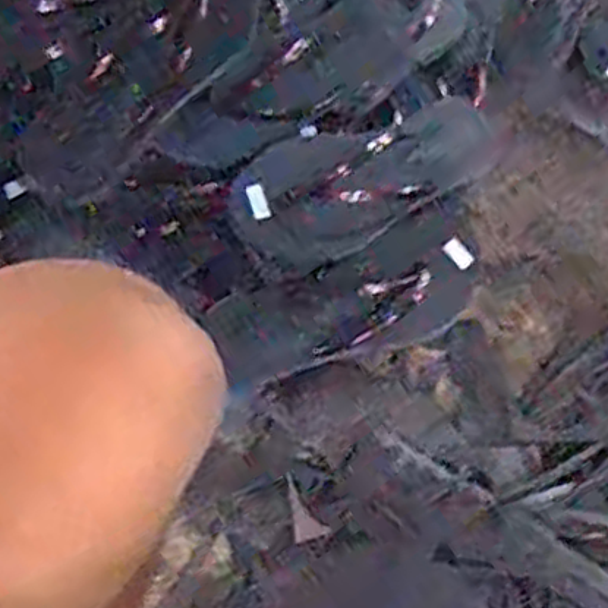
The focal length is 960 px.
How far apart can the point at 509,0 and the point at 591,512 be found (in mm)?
505

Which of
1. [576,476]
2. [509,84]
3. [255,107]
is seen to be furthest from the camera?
[509,84]

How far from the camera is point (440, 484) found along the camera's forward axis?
673 mm

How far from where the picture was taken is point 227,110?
746 mm

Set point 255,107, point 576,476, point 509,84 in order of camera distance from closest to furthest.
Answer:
1. point 576,476
2. point 255,107
3. point 509,84

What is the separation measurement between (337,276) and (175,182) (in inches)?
5.47

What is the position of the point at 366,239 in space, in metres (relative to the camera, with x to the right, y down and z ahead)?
(0.051, -0.049, 0.767)

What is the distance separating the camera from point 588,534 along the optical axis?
65.7 centimetres

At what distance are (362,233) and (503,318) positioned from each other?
13.1 centimetres

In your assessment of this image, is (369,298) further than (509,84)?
No

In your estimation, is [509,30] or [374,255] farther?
[509,30]

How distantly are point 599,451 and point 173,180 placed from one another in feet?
1.226

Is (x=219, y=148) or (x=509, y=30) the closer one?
(x=219, y=148)

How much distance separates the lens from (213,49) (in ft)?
2.436

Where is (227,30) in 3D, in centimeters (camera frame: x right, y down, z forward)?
(-5.4, -19.9, 75.4)

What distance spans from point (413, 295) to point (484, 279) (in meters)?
0.063

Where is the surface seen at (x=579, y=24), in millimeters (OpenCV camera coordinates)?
(257, -257, 918)

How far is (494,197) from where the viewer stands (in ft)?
2.650

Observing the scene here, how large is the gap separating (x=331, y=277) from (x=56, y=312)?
1.316 ft

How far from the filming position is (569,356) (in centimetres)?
74.9

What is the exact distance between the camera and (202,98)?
29.08 inches

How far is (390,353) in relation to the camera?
0.754 meters

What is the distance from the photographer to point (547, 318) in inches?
30.25
